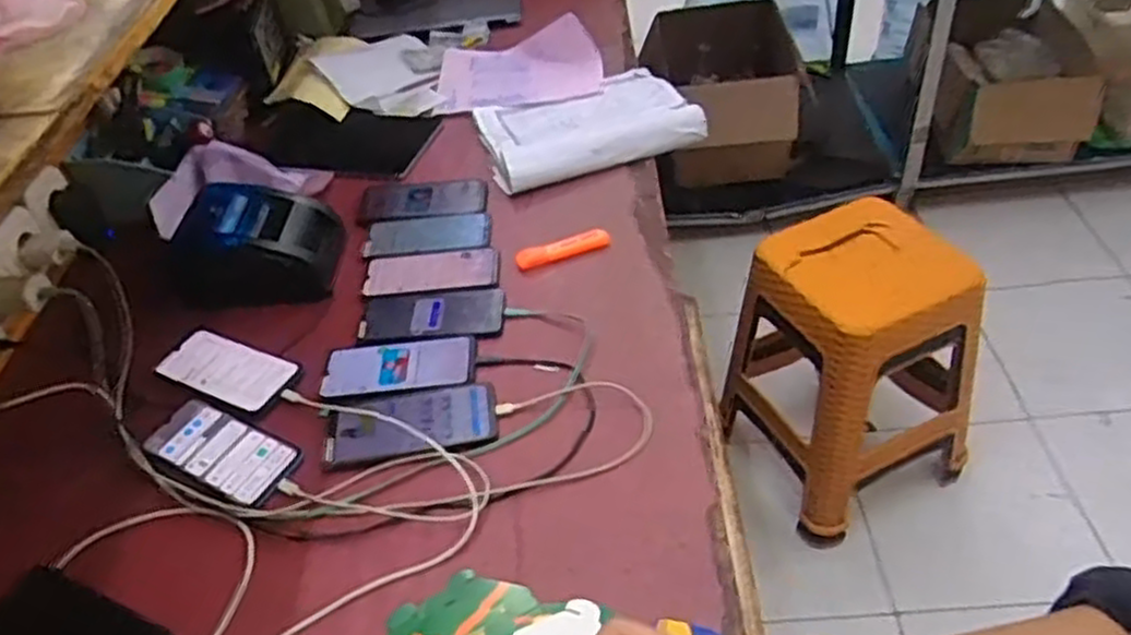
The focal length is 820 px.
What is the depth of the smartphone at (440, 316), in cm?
93.8
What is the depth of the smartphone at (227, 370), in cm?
90.1
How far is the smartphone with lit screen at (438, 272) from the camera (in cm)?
99.5
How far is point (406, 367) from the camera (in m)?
0.877
